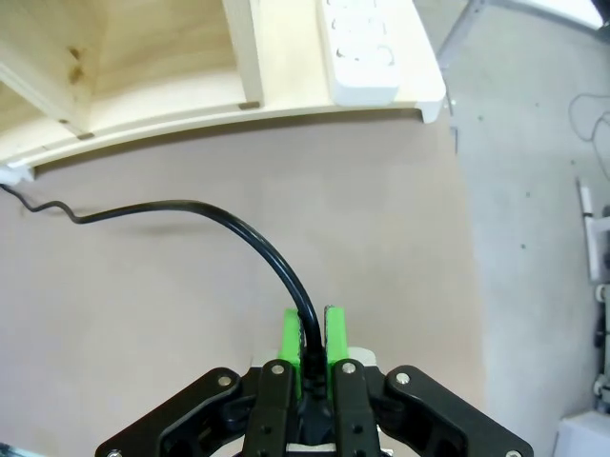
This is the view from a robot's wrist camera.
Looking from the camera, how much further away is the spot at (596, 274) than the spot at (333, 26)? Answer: About 977 millimetres.
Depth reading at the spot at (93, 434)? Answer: About 334 millimetres.
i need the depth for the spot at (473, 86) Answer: About 1397 millimetres.
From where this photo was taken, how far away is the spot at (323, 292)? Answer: About 372 millimetres.
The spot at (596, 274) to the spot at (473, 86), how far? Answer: About 1131 millimetres.
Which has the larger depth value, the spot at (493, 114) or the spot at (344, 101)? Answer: The spot at (493, 114).
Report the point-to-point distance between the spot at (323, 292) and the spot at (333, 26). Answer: About 289 millimetres.
